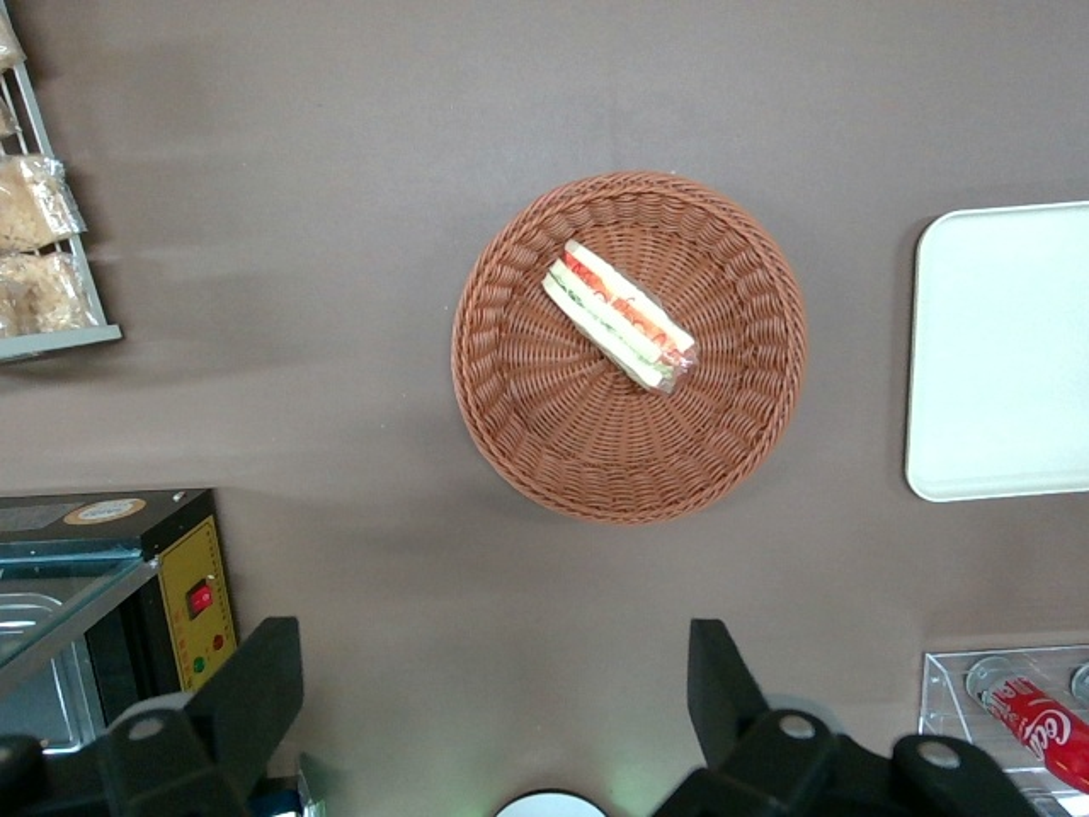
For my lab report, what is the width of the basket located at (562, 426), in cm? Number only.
29.4
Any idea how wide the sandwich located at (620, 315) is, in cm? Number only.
5.2
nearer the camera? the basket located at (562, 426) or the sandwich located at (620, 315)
sandwich
